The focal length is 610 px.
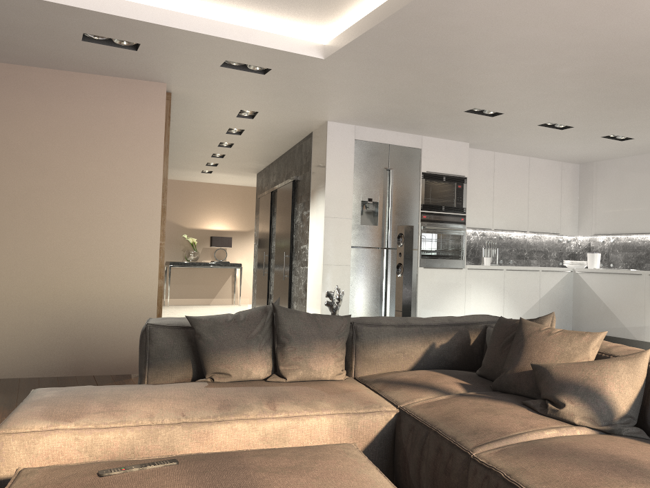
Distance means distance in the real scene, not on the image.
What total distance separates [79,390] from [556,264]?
24.2ft

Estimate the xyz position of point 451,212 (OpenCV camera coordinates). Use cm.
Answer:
(153, -38, 720)

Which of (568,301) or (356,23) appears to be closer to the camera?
(356,23)

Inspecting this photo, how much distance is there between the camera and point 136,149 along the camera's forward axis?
5.36 m

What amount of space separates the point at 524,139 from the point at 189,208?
25.0ft

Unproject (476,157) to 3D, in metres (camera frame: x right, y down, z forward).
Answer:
(1.95, -1.11, 7.66)

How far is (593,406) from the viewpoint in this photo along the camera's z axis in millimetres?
2185

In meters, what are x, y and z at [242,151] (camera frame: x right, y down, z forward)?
(-1.15, -1.31, 8.74)

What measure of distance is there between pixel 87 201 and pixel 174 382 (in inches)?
105

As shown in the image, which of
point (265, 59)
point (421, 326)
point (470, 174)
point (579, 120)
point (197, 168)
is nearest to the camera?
point (421, 326)

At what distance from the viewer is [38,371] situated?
203 inches

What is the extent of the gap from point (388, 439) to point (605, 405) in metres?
0.92

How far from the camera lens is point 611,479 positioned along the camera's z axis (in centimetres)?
165

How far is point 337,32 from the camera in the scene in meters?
4.47

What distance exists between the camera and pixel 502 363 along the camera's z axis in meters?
2.96

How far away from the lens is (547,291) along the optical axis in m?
7.82

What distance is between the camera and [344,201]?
21.7 ft

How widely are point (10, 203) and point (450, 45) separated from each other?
365cm

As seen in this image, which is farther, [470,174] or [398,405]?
[470,174]

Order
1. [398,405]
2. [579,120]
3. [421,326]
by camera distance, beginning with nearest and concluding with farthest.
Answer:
[398,405]
[421,326]
[579,120]

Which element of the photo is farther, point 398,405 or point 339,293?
point 339,293

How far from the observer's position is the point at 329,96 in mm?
5555

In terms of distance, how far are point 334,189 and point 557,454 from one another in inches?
193
